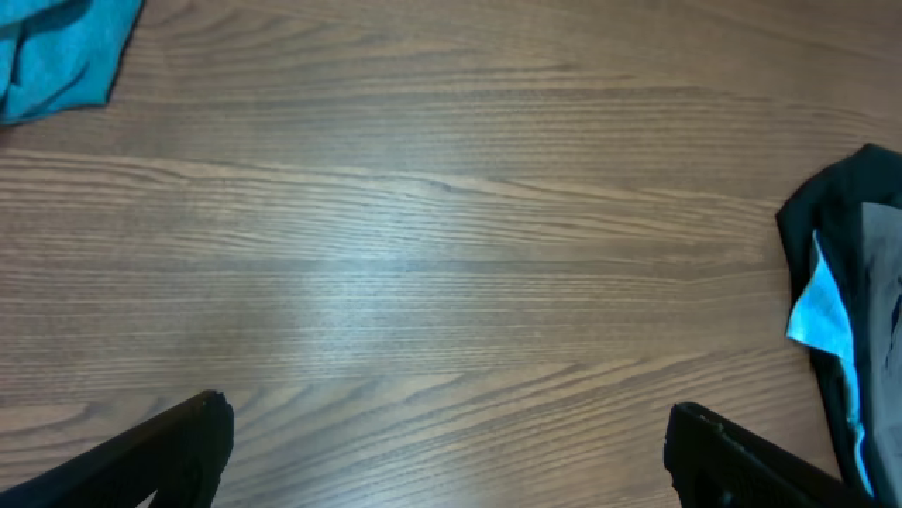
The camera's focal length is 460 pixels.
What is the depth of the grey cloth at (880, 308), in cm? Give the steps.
True size ≈ 28.4 cm
Opposite edges: (880, 205), (880, 466)
Apparent size = 466 − 205 = 261 px
Depth = focal length × true size / apparent size = 460 × 28.4 / 261 = 50.1 cm
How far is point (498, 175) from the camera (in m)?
0.403
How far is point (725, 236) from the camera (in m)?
0.480
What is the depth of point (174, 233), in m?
0.315
